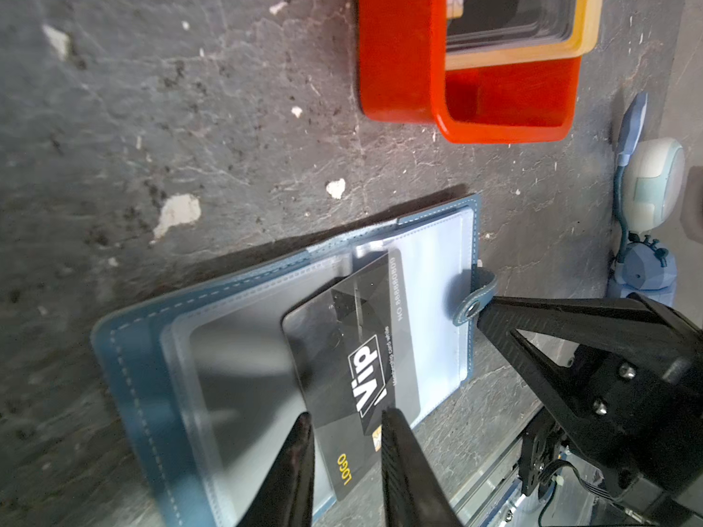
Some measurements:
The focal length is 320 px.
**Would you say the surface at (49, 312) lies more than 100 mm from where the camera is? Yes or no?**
No

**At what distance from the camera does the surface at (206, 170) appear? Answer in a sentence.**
The depth is 85 mm.

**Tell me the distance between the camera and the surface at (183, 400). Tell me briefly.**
Approximately 89 mm.

